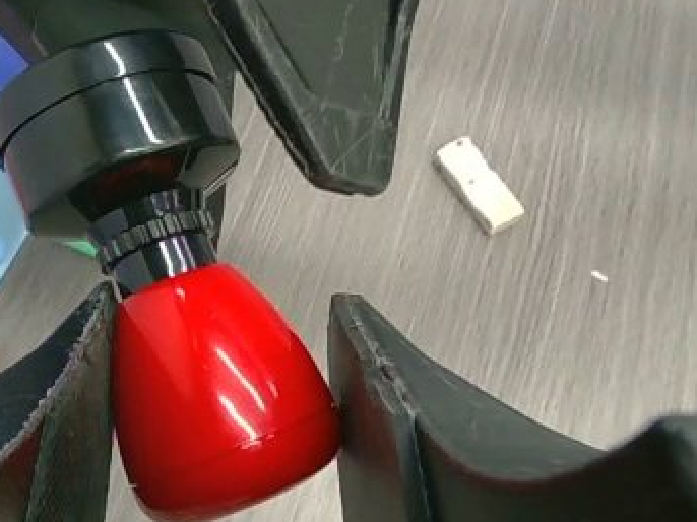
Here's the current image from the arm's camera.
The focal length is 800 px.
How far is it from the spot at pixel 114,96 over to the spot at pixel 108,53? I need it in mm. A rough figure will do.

Around 7 mm

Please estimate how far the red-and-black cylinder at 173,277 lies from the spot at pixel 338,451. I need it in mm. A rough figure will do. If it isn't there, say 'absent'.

Around 40 mm

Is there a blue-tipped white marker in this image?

No

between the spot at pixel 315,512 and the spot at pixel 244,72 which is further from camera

The spot at pixel 315,512

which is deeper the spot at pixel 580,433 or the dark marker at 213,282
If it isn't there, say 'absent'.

absent

